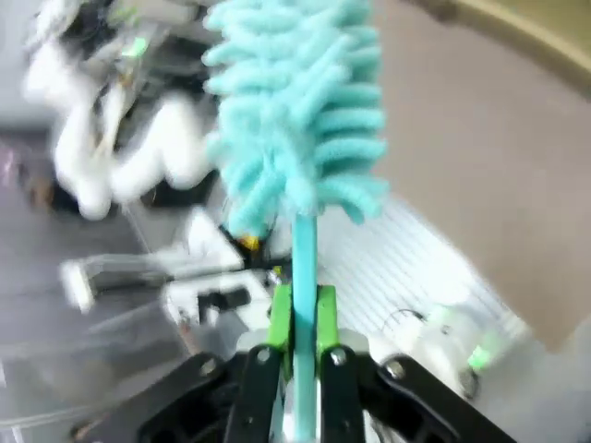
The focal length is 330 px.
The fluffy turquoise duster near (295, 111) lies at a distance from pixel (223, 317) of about 116 cm.
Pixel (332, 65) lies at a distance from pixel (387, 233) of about 80 cm.
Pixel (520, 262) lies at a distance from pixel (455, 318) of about 21 cm.
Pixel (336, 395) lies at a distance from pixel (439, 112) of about 65 cm.
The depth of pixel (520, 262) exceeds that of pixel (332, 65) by 43 cm.
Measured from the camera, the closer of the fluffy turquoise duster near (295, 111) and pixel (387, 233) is the fluffy turquoise duster near (295, 111).
